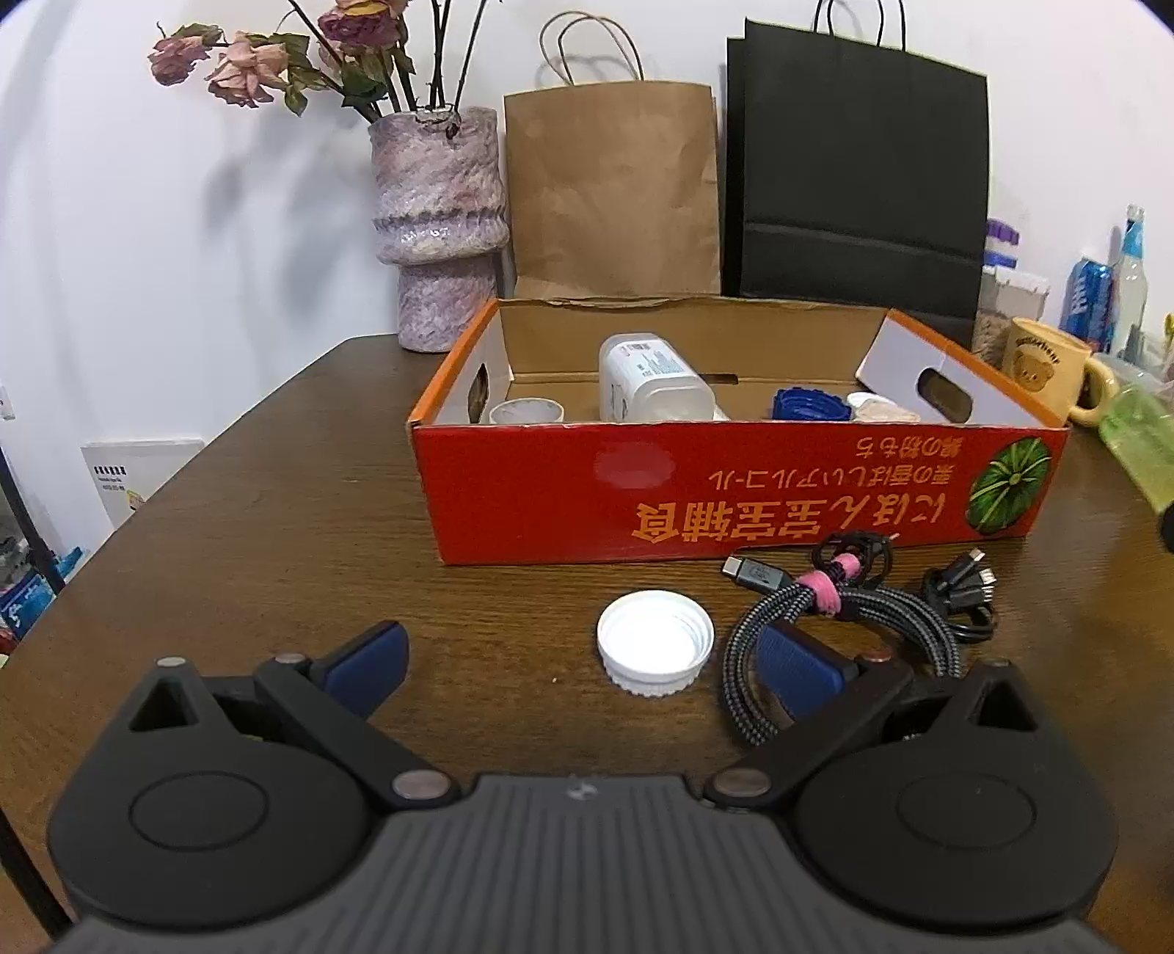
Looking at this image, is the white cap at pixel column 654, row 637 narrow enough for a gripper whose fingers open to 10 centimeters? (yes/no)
Yes
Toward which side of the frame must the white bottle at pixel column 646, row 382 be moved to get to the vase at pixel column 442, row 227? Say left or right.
Left
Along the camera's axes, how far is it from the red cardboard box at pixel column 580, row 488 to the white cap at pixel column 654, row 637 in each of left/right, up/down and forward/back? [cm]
2.6 centimeters right, 5.2 centimeters down and 3.3 centimeters back
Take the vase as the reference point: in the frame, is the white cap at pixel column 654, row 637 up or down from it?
Down
